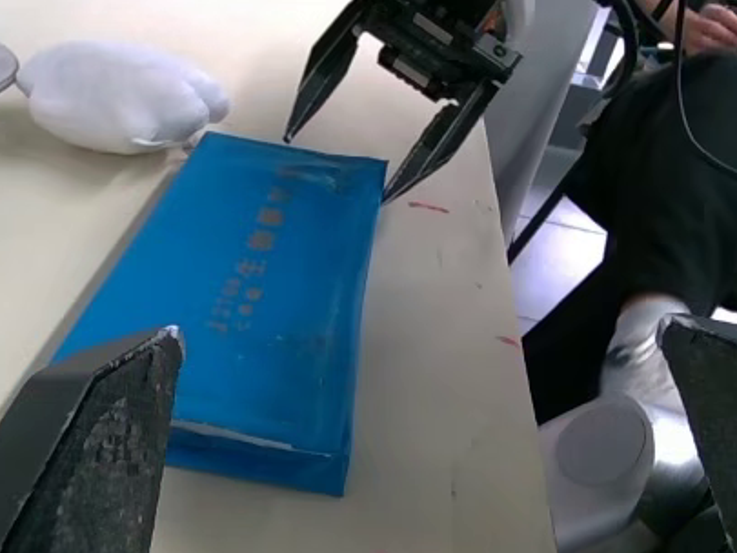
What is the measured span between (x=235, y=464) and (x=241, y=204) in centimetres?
11.8

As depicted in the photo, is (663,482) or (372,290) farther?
(663,482)

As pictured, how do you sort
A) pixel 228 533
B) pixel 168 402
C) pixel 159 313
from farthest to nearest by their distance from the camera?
pixel 159 313, pixel 228 533, pixel 168 402

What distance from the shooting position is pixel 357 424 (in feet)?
0.712

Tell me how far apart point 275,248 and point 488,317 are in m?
0.086

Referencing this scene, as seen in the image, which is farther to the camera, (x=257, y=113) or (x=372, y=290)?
(x=257, y=113)

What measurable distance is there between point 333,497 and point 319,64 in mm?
208

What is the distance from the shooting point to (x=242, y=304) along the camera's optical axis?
230 millimetres

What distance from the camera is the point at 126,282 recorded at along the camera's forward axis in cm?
22.9

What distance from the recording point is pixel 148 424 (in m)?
0.089

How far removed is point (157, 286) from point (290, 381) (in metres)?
0.059

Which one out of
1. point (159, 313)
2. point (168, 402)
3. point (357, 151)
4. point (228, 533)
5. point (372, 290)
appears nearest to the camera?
point (168, 402)

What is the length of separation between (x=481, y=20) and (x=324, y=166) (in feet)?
0.295

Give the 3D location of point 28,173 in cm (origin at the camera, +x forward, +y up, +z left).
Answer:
(28.8, 4.2, 14.0)

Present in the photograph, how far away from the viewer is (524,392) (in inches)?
9.63

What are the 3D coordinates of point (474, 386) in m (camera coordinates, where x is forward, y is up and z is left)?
(0.241, -0.037, -0.036)

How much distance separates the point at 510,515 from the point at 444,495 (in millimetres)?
19

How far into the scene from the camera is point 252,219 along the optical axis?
271 millimetres

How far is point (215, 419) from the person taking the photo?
18.8cm

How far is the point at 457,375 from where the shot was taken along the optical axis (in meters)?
0.245

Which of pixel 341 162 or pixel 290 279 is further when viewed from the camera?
pixel 341 162

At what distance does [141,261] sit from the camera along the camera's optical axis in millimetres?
239

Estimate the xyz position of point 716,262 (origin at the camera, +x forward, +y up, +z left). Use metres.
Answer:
(0.839, 0.016, -0.408)
